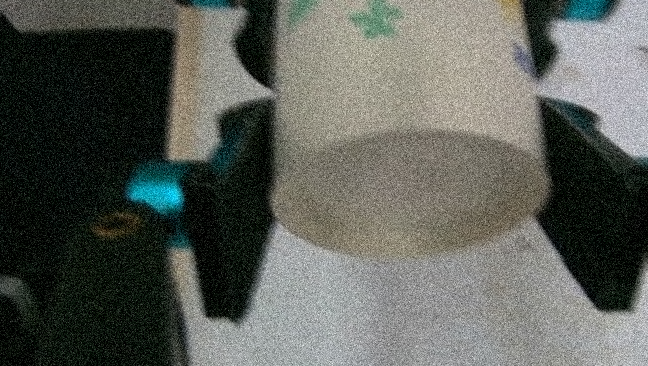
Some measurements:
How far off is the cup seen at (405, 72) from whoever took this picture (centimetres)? 7.4
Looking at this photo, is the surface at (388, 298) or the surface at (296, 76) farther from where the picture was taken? surface at (388, 298)
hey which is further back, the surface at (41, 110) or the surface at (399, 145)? surface at (41, 110)
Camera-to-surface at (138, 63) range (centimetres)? 42.7
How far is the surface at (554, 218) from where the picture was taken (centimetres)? 9.0
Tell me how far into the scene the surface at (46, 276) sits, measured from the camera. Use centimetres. 7.4
